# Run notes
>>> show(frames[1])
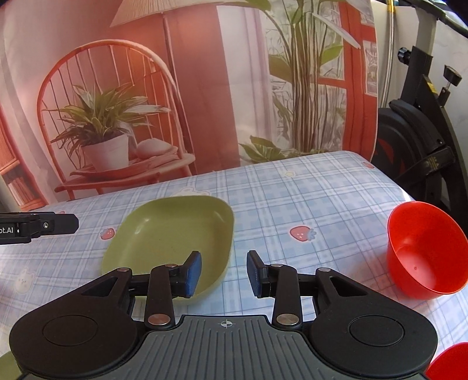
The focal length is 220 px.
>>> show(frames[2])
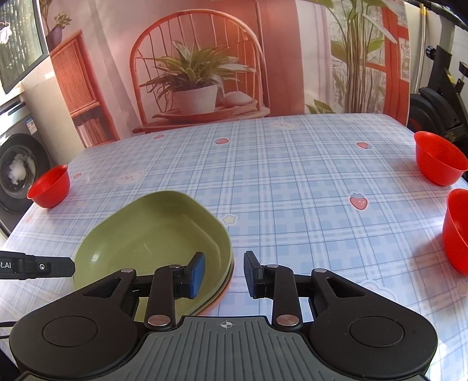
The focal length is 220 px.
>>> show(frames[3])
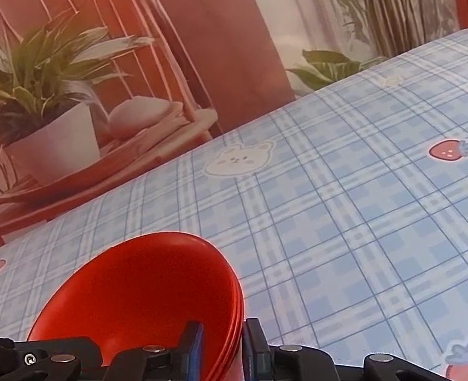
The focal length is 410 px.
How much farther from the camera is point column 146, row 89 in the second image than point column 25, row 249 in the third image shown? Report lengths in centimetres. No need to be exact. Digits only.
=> 19
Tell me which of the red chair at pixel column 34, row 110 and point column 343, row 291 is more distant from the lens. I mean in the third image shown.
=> red chair at pixel column 34, row 110
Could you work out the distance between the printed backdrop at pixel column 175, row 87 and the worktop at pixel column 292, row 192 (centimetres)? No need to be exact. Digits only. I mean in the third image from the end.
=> 34
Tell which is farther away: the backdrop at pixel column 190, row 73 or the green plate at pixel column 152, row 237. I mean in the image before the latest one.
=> backdrop
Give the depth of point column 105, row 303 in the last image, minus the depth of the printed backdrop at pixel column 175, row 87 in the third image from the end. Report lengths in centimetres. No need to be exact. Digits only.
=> -23
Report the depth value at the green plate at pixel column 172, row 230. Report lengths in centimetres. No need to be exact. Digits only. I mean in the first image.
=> 27
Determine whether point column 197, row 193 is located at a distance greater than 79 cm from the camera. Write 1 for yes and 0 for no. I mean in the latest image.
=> 0
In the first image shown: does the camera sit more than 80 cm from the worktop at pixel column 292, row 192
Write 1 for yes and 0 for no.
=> 0
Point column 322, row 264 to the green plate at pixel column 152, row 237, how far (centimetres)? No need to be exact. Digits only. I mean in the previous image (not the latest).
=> 17
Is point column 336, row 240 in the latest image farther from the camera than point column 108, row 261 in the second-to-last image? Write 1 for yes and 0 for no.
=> 1
